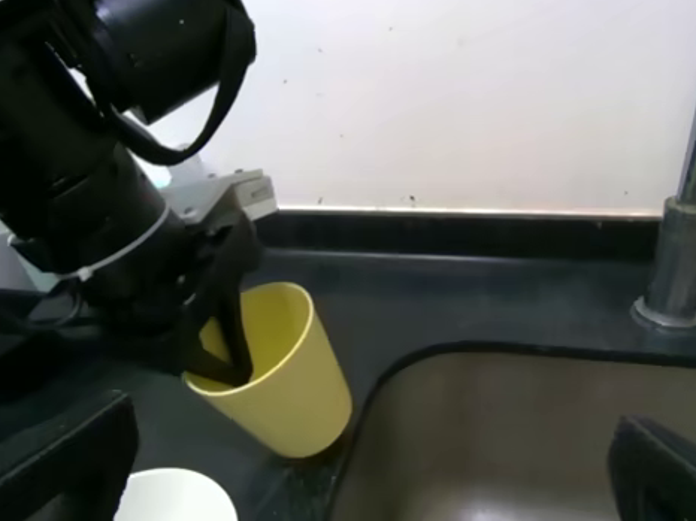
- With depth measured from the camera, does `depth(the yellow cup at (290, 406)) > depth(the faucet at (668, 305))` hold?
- No
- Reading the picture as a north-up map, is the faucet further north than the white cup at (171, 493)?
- Yes
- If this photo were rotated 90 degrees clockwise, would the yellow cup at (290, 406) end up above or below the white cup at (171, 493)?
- Below
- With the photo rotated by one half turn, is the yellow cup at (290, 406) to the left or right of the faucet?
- Right
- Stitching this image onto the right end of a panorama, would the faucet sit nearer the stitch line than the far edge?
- No
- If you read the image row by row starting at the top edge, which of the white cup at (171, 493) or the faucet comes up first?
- The faucet
